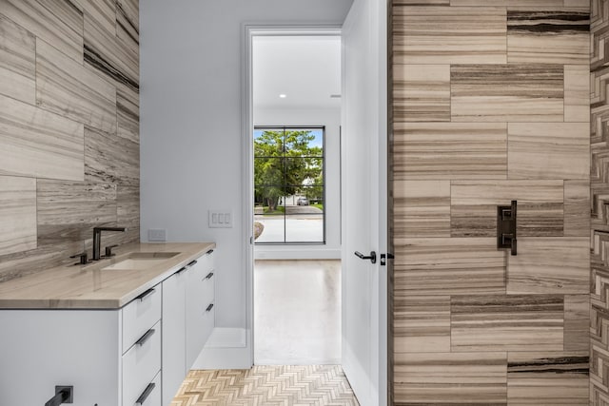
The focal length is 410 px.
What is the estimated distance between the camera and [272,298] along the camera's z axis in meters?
4.89

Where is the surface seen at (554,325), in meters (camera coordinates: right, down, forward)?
(1.24, 0.61, 2.02)

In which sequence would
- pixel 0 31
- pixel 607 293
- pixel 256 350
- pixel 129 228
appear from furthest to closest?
pixel 256 350, pixel 129 228, pixel 607 293, pixel 0 31

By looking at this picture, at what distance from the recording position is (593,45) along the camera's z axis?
200cm

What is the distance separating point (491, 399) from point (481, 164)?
116 centimetres

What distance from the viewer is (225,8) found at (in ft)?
9.14

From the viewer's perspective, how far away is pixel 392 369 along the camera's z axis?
201 centimetres

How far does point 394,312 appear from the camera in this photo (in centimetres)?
200

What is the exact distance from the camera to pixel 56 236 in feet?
6.00

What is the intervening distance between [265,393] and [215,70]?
2121mm

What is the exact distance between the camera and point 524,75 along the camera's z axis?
2021 mm

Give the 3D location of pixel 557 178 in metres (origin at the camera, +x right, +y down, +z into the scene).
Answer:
(1.26, -0.12, 2.03)

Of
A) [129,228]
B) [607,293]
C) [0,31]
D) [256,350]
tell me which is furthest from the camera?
[256,350]

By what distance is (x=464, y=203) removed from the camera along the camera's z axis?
201 cm

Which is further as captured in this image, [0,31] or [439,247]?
[439,247]

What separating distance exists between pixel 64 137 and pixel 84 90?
31 cm

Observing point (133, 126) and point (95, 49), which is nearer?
point (95, 49)

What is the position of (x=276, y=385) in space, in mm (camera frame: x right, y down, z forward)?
(-177, 1153, 2576)

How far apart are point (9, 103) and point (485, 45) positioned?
210 cm

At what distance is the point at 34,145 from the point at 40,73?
0.31 meters

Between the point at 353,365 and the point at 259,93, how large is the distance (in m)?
5.12

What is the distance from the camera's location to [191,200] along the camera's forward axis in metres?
2.81

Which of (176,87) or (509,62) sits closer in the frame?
(509,62)
